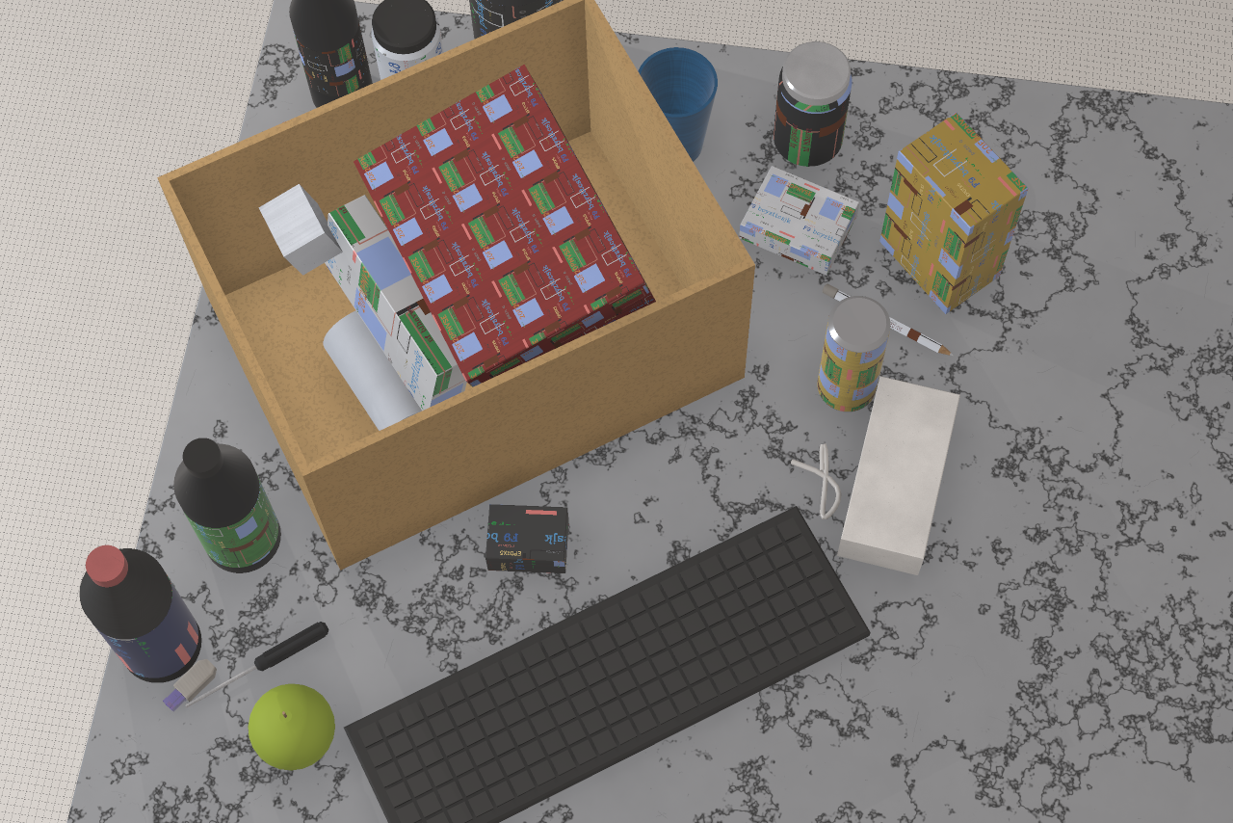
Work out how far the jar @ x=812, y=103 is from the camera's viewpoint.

Roughly 1.91 m

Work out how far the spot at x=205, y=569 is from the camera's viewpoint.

Roughly 1.86 m

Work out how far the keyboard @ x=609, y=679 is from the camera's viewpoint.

Roughly 1.80 m

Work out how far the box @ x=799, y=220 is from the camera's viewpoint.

Roughly 1.96 m

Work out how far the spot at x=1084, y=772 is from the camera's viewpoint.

Roughly 1.78 m

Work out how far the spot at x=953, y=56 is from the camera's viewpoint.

Roughly 2.77 m

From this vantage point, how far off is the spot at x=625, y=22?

Roughly 2.80 m

